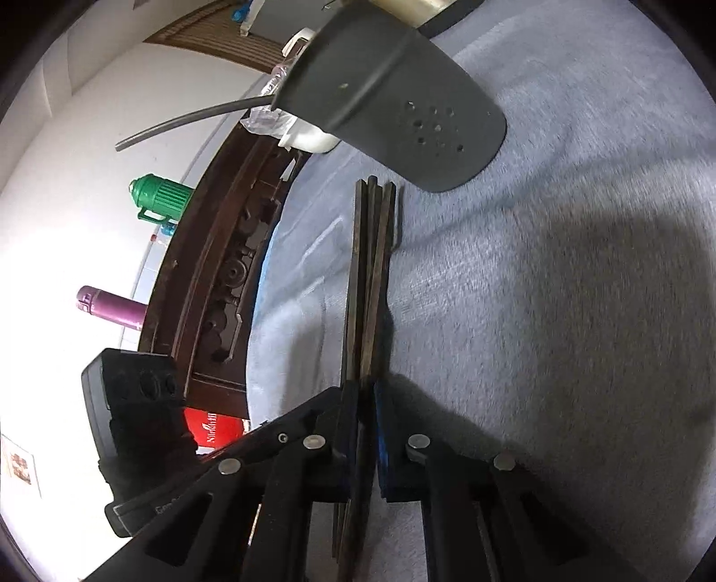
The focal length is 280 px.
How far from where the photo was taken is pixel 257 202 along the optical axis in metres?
0.528

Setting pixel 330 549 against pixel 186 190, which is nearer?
pixel 330 549

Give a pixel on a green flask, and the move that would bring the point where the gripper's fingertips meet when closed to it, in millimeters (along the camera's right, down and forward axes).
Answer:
(161, 197), offset (-665, -429, 540)

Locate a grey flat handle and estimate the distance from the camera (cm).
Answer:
(191, 118), 10.5 cm

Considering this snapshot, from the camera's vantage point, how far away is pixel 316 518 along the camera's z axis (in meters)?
0.142

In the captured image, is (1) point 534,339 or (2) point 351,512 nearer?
(1) point 534,339

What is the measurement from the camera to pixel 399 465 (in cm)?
7.5

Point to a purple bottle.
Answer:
(112, 308)

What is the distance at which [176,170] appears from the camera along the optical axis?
4.012ft

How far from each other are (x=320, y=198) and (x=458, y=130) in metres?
0.266

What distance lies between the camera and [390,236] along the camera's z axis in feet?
0.537

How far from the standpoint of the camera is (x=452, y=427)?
0.094 m

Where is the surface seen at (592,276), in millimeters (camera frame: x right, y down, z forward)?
(73, -13, 64)

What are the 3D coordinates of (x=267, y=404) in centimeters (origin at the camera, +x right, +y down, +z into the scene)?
(-10.1, 9.5, 27.2)

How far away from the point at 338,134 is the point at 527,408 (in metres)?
0.142

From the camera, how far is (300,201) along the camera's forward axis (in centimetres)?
42.9

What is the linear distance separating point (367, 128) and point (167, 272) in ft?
1.563

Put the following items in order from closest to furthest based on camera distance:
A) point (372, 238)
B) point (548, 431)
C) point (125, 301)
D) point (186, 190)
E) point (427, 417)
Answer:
point (548, 431) < point (427, 417) < point (372, 238) < point (125, 301) < point (186, 190)

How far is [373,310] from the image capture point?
148mm

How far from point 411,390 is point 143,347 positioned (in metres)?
0.488

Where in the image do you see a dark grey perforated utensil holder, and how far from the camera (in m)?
[394, 98], 0.087 m
